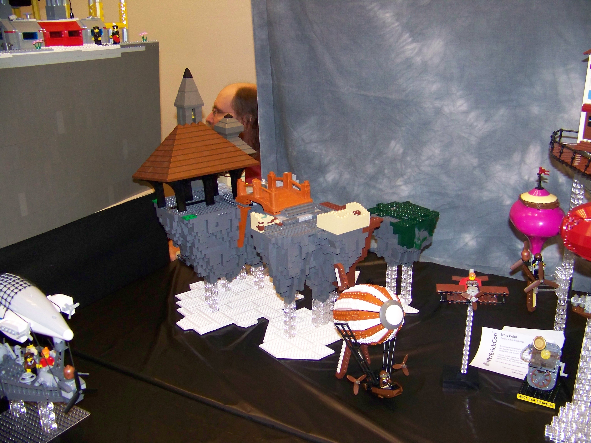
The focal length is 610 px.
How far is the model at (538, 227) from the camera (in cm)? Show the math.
Edges: (541, 167), (529, 311)
Actual size ≈ 25.7 cm
Size in pixels = sqrt((541 - 529)^2 + (311 - 167)^2) = 144 px
Depth = focal length * actual size / size in pixels = 610 * 25.7 / 144 = 108.9 cm
